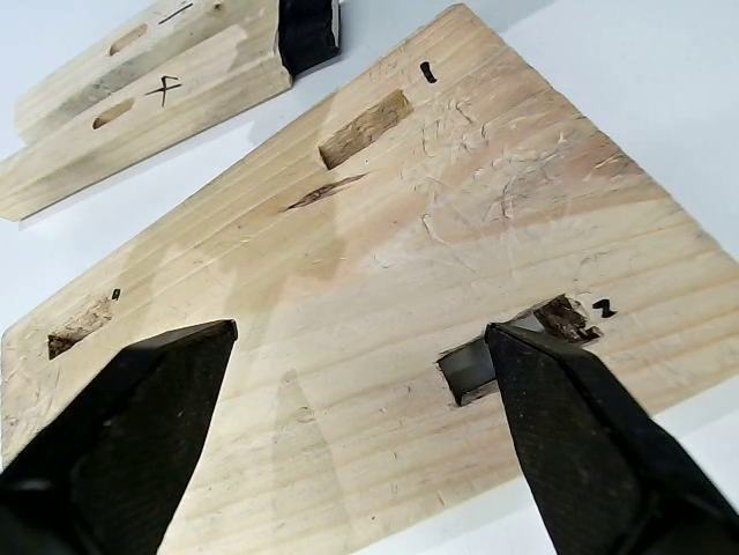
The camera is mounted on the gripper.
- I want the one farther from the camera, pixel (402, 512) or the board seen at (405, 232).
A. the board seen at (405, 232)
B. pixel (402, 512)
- A. the board seen at (405, 232)
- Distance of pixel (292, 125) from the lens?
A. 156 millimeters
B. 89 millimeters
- A. 156 millimeters
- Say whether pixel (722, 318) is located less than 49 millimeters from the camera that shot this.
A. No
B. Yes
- A. No
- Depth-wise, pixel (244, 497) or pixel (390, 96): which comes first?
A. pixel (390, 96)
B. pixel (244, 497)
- B. pixel (244, 497)
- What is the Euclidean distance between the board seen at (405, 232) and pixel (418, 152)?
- 33 millimeters
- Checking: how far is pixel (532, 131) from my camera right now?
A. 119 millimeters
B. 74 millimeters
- A. 119 millimeters
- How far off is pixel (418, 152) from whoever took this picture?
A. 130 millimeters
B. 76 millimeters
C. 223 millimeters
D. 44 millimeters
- A. 130 millimeters
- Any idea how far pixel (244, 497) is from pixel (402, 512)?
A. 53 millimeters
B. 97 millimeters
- A. 53 millimeters
